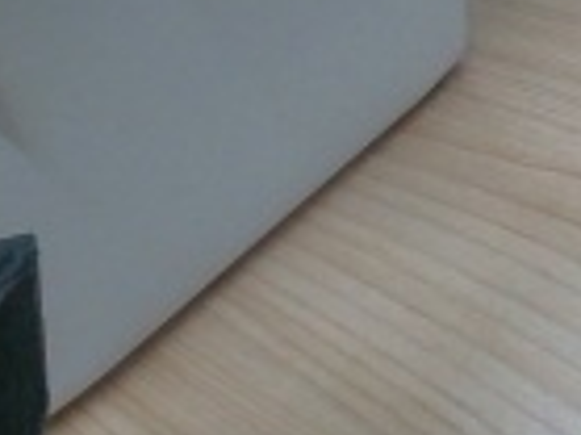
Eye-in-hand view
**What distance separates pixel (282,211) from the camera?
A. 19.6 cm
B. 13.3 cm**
A.

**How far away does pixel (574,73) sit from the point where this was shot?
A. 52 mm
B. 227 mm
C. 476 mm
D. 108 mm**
B.

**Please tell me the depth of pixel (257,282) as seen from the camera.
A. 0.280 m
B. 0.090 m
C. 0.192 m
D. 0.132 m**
C.

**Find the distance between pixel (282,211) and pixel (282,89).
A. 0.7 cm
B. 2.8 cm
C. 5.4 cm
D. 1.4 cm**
B.

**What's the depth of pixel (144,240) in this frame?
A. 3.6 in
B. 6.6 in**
B.

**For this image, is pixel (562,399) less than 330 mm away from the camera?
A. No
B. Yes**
B.

